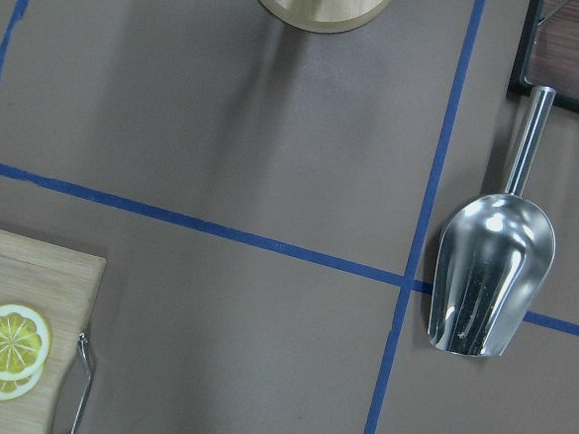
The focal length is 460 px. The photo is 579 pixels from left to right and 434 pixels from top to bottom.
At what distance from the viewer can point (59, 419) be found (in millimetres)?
378

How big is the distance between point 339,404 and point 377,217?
16.8 cm

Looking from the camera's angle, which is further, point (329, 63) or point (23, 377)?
point (329, 63)

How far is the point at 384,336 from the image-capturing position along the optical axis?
412 millimetres

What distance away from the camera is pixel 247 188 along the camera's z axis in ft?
1.33

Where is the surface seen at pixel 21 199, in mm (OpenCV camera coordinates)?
(-229, -15, 386)

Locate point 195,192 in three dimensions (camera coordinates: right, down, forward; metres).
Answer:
(-0.083, -0.022, 0.402)

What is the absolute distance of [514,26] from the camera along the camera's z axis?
1.452 feet

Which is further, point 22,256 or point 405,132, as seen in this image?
point 405,132

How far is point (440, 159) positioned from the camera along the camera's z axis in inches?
16.79

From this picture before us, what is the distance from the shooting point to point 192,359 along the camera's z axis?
39.3cm

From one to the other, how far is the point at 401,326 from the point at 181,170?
0.24 metres

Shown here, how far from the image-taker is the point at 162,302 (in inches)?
15.49

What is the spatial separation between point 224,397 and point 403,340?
16.5 cm

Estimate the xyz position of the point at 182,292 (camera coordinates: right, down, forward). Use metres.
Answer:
(-0.093, 0.065, 0.396)

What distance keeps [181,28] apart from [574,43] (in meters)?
0.37

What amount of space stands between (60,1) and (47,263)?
0.761 feet

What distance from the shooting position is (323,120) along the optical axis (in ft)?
1.37

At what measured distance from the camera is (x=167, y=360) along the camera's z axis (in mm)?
391

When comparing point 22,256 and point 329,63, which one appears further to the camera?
point 329,63

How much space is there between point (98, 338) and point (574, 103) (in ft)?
1.58
